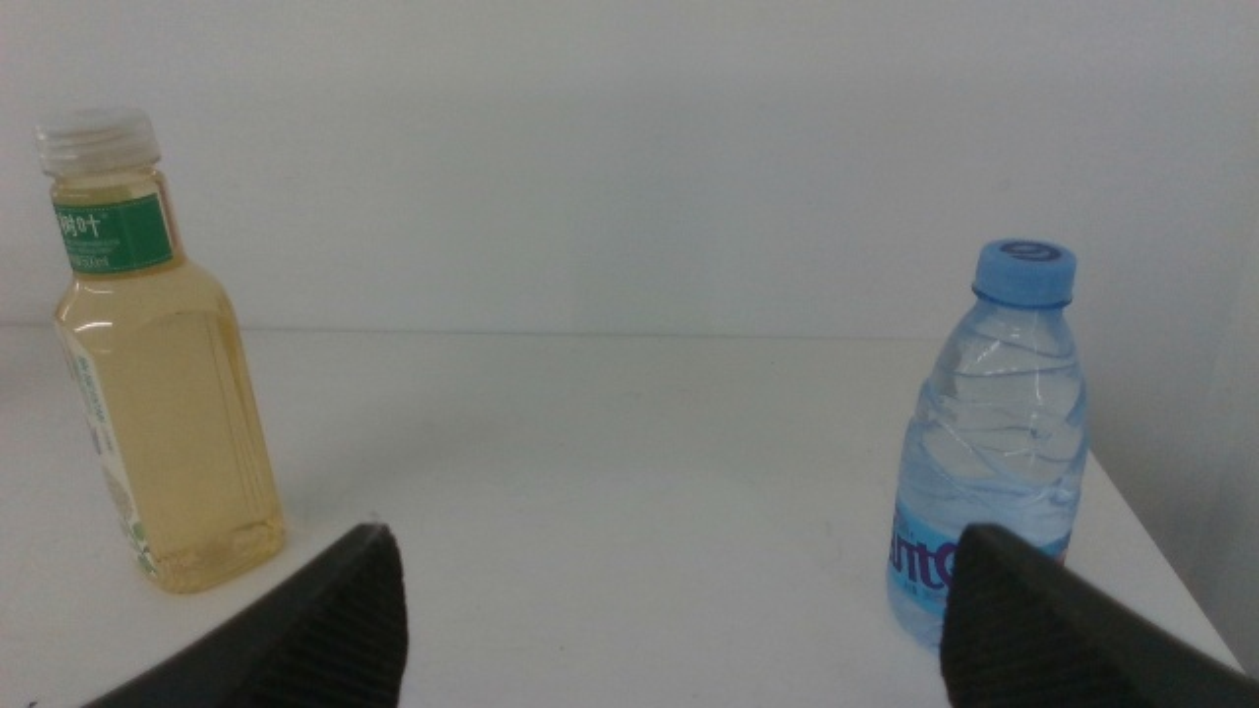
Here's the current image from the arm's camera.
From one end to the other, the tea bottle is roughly 208 mm.
